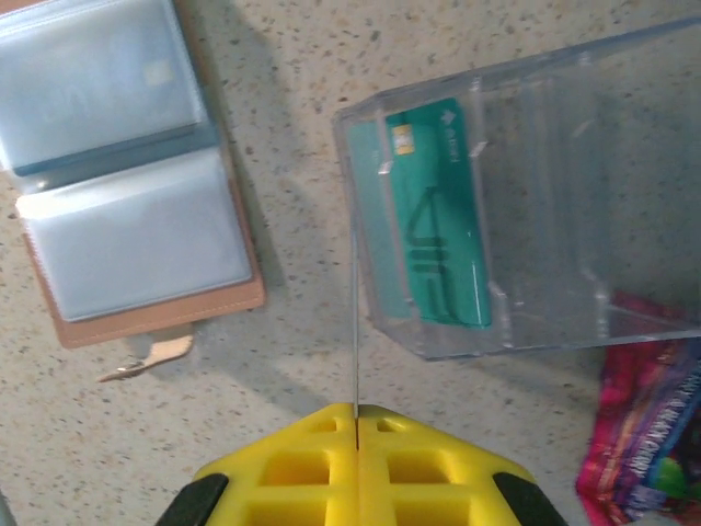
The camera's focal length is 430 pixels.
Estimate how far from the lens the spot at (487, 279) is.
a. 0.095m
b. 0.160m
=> b
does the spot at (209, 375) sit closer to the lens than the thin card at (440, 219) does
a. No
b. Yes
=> a
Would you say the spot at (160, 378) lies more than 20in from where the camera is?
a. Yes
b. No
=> b
